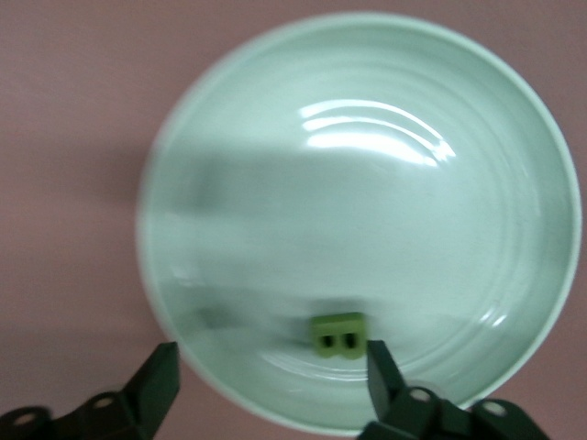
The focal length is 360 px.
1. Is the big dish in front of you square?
No, the big dish is round.
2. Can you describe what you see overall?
I'm looking down at a shiny, pale green round dish on a plain pinkish-brown surface. A small green piece with two dark holes is near the lower part of the dish, and my two black gripper fingers show at the bottom of the view. Bright curved reflections shine on the upper part of the dish.
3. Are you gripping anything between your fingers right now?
No, my black fingers are apart and nothing is clamped between them, though the right one is close to a small green piece.
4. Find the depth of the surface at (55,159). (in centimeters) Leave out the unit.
18.3
